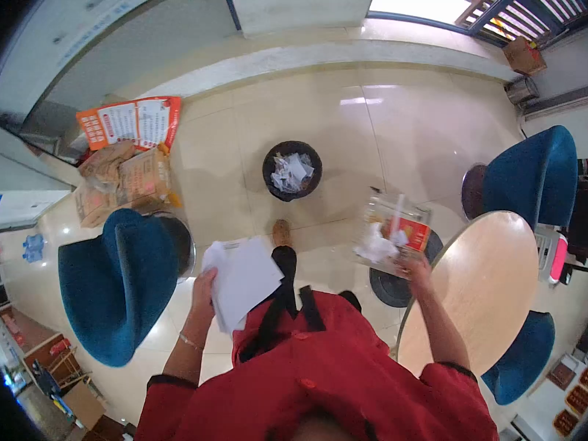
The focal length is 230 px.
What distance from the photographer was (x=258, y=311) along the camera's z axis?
479 millimetres

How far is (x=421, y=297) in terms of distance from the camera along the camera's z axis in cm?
42.1

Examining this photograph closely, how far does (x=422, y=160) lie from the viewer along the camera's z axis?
118.8 cm

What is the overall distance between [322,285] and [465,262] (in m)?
0.871

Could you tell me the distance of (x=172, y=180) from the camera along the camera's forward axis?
1269 millimetres

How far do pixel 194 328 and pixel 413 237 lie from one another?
1.693 ft

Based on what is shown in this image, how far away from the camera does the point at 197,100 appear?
3.792 ft

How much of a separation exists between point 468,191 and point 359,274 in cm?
92.8

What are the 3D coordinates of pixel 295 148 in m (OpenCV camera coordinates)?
(0.003, -0.333, 1.015)

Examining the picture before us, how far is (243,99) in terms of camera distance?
122.2cm

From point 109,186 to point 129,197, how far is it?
252 mm

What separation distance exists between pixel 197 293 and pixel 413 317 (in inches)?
22.67

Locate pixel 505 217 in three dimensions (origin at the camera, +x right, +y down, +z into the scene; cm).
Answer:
(72.7, -0.5, 52.3)

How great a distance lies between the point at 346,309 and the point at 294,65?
1261mm

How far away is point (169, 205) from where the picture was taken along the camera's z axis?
1193mm

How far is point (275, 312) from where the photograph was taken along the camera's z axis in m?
0.476

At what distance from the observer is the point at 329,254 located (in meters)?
1.274

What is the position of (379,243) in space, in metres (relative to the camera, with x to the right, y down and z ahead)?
(0.187, 0.052, 0.473)
